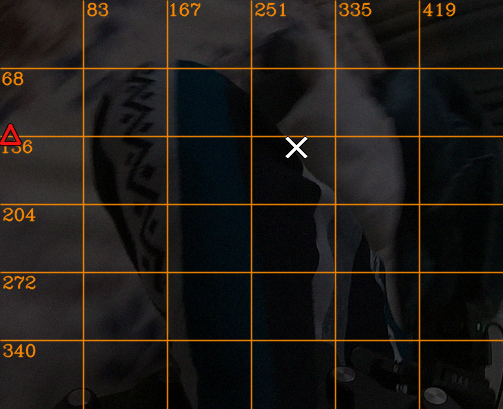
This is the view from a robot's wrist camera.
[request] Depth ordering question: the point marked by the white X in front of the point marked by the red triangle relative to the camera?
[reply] No
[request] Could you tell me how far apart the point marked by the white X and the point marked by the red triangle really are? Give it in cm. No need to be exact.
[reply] 22 cm
